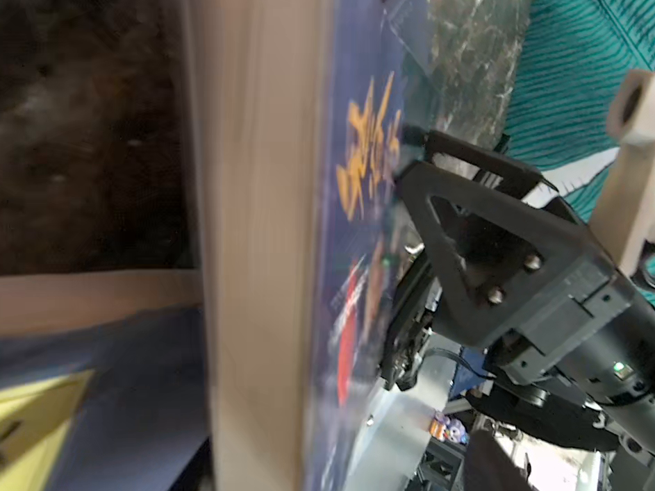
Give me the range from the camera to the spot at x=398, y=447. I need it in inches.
About 24.3 inches.
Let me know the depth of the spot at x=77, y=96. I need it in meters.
Looks like 0.103 meters.
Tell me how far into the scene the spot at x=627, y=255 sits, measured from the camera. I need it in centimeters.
The spot at x=627, y=255 sits about 20.9 centimeters away.
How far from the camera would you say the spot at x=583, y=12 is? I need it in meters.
I'd estimate 0.539 meters.
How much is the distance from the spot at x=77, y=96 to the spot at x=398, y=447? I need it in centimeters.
About 59.5 centimeters apart.
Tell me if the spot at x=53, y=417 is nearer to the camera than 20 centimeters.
Yes.
